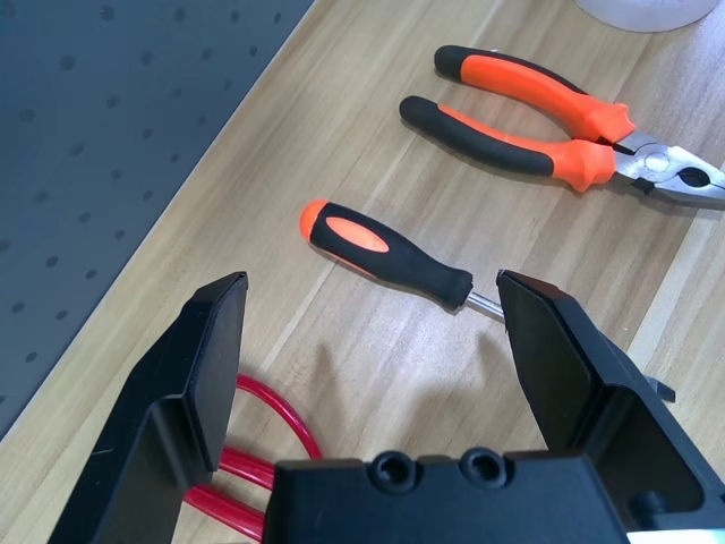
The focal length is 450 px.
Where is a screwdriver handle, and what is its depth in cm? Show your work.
Pixel: (333, 227)
Endpoints: (302, 212), (466, 295)
Size in pixels = sqrt((466 - 302)**2 + (295 - 212)**2) = 184 px
Physical size ~ 8.4 cm
Depth = focal length * physical size / size in pixels = 450 * 8.4 / 184 = 20.5 cm
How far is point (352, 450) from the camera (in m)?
0.201
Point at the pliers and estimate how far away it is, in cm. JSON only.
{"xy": [607, 146], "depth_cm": 19.6}
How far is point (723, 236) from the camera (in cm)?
19.8
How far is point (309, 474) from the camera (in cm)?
6.1
